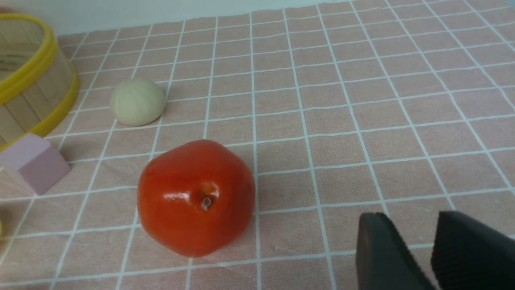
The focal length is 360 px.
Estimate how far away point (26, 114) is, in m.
0.359
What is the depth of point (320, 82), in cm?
40.6
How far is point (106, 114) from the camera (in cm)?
39.6
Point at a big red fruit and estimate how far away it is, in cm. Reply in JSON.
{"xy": [195, 185], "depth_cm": 22.0}
